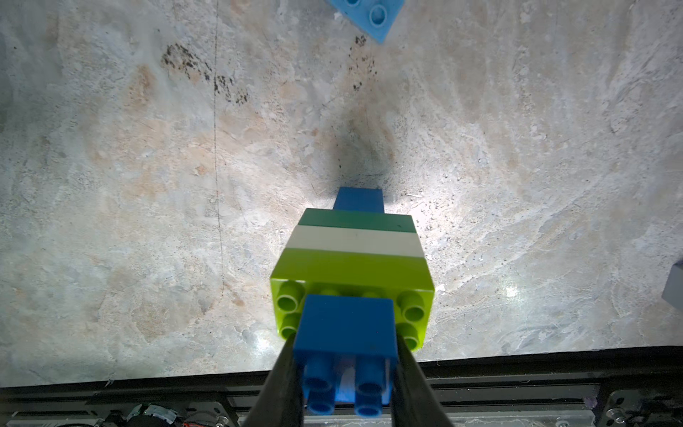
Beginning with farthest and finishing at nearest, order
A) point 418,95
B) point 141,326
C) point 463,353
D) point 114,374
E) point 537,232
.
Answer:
point 114,374
point 141,326
point 463,353
point 537,232
point 418,95

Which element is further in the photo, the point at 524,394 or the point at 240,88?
the point at 524,394

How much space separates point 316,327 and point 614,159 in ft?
0.69

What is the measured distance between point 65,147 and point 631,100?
383 millimetres

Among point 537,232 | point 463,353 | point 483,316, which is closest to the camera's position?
point 537,232

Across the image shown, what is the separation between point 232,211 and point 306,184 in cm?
6.6

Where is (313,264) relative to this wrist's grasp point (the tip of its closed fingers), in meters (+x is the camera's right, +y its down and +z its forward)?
(-0.014, -0.030, 0.002)

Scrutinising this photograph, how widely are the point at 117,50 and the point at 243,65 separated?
0.08 meters

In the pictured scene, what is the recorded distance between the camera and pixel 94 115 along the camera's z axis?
0.17 m

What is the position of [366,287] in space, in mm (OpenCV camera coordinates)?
(7, 27, 90)

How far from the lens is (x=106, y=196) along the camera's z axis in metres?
0.20

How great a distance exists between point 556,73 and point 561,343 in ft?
0.72

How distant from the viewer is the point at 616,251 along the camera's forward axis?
181mm

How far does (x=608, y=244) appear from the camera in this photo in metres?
0.18

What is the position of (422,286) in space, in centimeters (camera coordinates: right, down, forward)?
(2.8, 2.7, 9.2)

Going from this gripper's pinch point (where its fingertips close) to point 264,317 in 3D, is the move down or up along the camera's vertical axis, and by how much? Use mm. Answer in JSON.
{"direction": "down", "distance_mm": 48}

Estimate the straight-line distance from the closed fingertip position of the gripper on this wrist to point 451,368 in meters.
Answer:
0.22

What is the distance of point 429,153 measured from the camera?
16.3 cm

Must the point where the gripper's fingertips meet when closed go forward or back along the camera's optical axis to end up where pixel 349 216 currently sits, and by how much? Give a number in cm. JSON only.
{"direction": "forward", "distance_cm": 3.9}

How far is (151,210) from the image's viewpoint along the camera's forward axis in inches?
7.75

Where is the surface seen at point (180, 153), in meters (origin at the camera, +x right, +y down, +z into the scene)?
(-0.123, -0.039, 0.176)

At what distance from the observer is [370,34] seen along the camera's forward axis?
13.0cm

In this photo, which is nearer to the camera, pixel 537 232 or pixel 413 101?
pixel 413 101

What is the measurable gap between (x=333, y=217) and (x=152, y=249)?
7.38 inches

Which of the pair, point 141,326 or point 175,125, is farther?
point 141,326

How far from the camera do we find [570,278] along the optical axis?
0.635ft

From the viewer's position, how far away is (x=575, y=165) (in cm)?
15.9
